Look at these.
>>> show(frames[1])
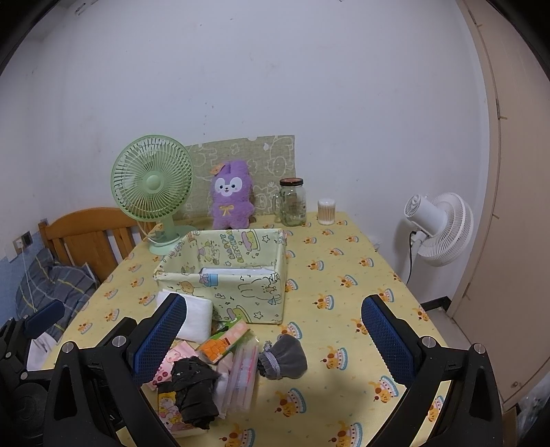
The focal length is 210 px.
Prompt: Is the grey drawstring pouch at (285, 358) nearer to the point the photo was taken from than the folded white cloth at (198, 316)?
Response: Yes

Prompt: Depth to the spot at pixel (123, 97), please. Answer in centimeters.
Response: 53.6

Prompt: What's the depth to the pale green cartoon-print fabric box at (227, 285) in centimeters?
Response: 28.2

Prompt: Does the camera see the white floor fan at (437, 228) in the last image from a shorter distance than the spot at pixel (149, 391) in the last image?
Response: No

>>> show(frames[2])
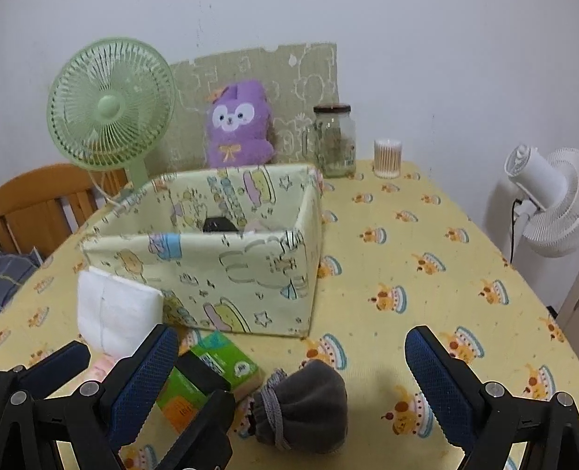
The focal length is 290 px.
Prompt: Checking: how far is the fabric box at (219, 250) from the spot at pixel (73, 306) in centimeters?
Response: 25.2

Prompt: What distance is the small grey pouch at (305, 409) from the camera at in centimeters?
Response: 13.6

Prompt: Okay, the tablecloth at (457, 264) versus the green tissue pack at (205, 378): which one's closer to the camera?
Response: green tissue pack

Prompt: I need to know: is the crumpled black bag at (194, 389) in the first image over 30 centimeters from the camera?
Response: No

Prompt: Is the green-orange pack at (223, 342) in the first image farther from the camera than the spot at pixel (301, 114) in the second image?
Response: No

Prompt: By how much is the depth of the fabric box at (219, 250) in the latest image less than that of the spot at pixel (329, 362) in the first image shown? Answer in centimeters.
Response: 5.6

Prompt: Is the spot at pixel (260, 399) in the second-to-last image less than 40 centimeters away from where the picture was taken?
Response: Yes

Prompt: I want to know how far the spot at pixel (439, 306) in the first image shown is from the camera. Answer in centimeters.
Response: 107.3

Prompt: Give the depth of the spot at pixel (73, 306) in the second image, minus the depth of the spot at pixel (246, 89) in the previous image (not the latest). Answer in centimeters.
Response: -30.7

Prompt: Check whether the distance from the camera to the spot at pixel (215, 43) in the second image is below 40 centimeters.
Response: No

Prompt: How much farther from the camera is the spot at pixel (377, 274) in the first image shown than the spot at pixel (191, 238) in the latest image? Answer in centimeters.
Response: 21.9

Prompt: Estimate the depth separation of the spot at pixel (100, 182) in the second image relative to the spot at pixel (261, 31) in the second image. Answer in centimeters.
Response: 14.6

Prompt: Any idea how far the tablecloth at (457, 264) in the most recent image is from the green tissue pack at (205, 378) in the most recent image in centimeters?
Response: 28.1

